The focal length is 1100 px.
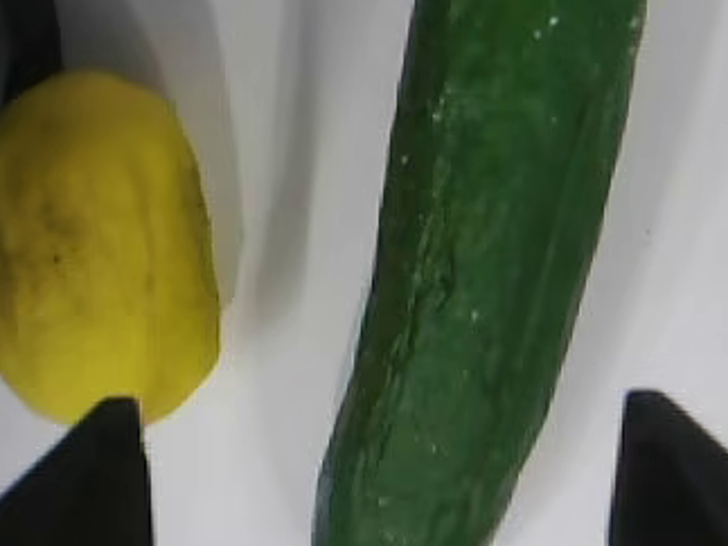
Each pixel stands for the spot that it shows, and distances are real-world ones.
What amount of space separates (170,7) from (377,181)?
6.5cm

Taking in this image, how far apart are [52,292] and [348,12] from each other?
9.1cm

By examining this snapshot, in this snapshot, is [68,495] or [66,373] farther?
[66,373]

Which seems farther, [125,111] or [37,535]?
[125,111]

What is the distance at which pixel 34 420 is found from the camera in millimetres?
304

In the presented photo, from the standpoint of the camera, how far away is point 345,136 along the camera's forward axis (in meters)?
0.26

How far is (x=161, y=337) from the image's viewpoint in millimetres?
223

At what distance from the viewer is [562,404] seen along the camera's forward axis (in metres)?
0.26

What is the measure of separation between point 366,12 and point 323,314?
0.240ft

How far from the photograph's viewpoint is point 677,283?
24.2 centimetres

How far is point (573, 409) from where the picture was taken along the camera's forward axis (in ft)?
0.84

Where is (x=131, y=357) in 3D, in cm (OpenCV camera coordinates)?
(-4.6, 1.7, 22.2)

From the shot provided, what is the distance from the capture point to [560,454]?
0.856 ft

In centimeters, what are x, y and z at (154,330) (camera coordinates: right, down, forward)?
(-4.2, 1.1, 22.2)

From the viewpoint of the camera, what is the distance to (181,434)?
0.956 feet

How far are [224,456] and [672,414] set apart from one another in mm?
195

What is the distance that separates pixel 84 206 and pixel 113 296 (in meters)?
0.02

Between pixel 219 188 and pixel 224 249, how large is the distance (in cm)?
1.5

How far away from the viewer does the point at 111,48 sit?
0.885 feet

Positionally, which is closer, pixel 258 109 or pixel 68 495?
pixel 68 495

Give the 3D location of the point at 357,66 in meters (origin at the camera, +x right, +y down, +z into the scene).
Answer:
(-0.002, -0.047, 0.252)
